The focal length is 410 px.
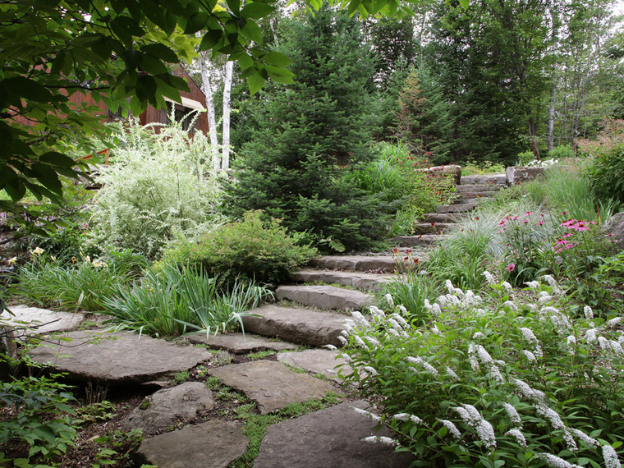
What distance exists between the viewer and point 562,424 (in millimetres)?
1113

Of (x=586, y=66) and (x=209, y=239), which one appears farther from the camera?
(x=586, y=66)

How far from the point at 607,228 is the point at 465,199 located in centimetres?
430

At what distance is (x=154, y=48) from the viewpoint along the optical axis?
869 mm

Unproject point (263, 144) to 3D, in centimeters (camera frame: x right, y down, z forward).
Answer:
(-72, -131, 589)

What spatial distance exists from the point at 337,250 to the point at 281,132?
197cm

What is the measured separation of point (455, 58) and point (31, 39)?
70.2 ft

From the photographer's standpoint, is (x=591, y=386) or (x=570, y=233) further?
(x=570, y=233)

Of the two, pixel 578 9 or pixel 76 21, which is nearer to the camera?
pixel 76 21

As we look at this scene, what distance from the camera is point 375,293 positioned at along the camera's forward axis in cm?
391

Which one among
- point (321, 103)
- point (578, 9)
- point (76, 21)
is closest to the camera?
point (76, 21)

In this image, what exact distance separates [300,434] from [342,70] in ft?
17.0

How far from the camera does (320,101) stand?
594 cm

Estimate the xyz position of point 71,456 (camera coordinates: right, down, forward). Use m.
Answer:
(-1.10, 1.01, 1.78)

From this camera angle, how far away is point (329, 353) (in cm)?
299

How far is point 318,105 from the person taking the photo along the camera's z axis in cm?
570

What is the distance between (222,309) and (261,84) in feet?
9.65

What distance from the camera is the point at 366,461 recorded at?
64.1 inches

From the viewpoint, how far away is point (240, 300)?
3.94 m

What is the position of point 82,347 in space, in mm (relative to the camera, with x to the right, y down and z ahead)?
(-1693, 838, 2879)

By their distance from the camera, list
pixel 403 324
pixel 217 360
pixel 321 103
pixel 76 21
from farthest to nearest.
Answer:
pixel 321 103, pixel 217 360, pixel 403 324, pixel 76 21

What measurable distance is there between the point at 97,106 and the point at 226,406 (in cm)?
165

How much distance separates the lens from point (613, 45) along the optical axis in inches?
707
